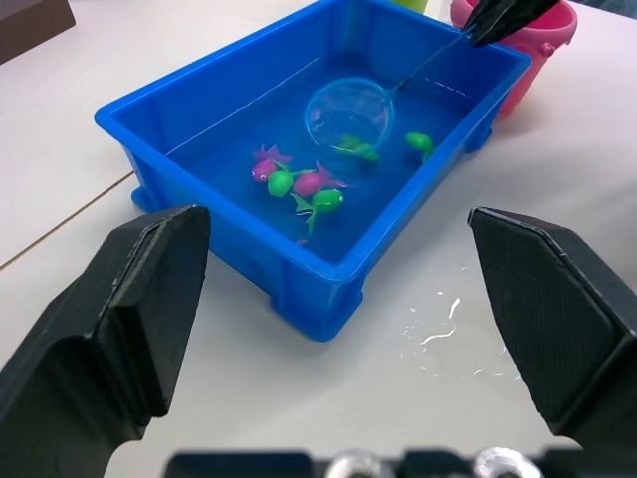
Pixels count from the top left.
how far is it the surface at (119,173) to the surface at (155,287)
A: 775 millimeters
B: 468 millimeters
C: 282 millimeters
Answer: C
how far is it the surface at (366,345) to the surface at (399,291)
A: 46 millimeters
B: 27 millimeters
Answer: A
how far is it the surface at (321,95) to the surface at (356,381)
A: 79 millimeters
B: 236 millimeters
C: 136 millimeters
D: 408 millimeters
Answer: B
What's the distance to the surface at (356,381) from the camera position?
A: 1018 millimeters
B: 488 millimeters
C: 234 millimeters
D: 2122 millimeters
Answer: C
Depth to the surface at (155,287), please.
A: 33 millimeters
B: 64 millimeters
Answer: B
